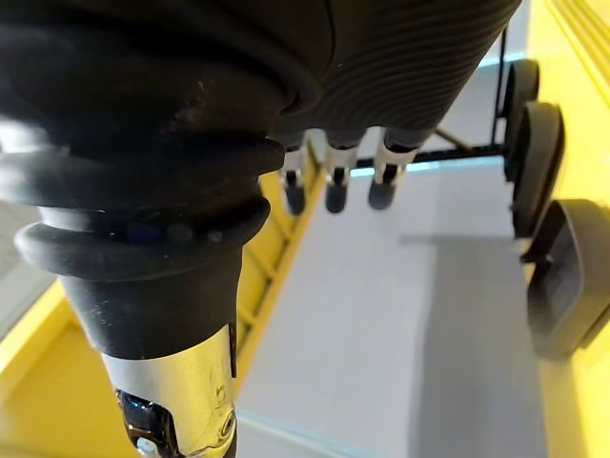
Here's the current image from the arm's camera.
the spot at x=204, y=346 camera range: 3.2 inches
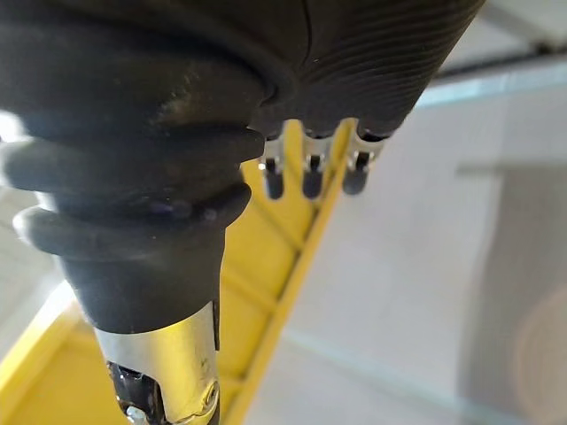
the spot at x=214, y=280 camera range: 3.0 inches
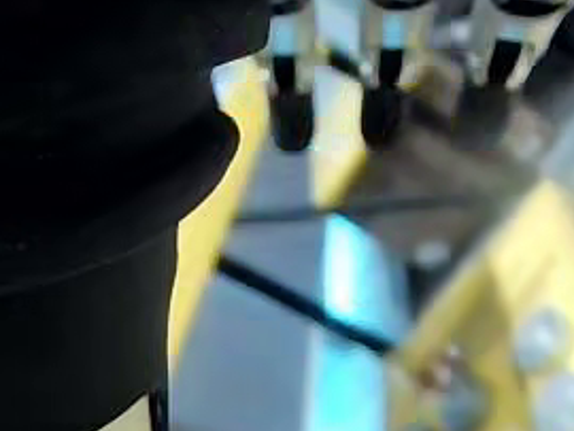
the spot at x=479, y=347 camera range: 29.5 inches
